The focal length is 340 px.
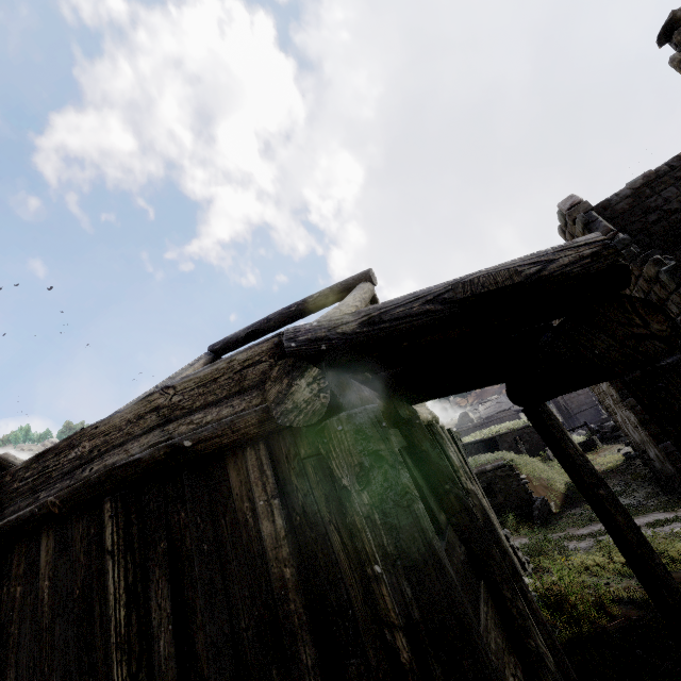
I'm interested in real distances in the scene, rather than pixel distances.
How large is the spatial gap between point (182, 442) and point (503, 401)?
59.6m

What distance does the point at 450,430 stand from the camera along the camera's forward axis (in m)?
12.5

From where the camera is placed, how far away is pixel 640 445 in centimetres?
1753

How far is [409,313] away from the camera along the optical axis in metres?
2.53

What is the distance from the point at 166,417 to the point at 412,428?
3090 millimetres

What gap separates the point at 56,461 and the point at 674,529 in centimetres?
1545

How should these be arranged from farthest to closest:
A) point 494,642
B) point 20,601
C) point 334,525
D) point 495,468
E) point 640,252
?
1. point 495,468
2. point 640,252
3. point 20,601
4. point 494,642
5. point 334,525

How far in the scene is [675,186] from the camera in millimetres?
10266

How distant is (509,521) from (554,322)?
11.0 meters

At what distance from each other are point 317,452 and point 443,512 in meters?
2.50

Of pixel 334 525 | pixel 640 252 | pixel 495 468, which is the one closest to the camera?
pixel 334 525

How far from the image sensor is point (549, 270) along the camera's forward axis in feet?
7.50

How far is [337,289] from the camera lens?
8.07 meters

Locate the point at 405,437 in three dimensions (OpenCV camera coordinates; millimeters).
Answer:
(900, 1339, 4684)

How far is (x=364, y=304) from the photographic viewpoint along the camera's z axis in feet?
20.7

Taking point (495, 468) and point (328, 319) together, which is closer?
point (328, 319)

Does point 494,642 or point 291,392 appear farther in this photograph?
point 494,642

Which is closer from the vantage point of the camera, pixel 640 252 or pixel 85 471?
pixel 85 471

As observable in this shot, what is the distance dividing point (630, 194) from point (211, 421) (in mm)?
14057

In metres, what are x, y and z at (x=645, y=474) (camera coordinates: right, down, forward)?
(17.22, 7.54, 19.23)

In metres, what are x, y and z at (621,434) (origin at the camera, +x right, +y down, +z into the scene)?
(22.94, 7.67, 27.75)

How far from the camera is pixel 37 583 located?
3.33 metres

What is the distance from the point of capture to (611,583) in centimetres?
845
